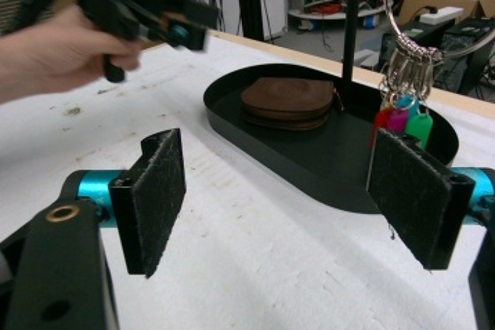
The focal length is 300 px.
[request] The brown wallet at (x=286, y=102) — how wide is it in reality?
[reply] Maybe 10.0 cm.
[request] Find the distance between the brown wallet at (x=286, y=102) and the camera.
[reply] Roughly 34.0 cm from the viewpoint.
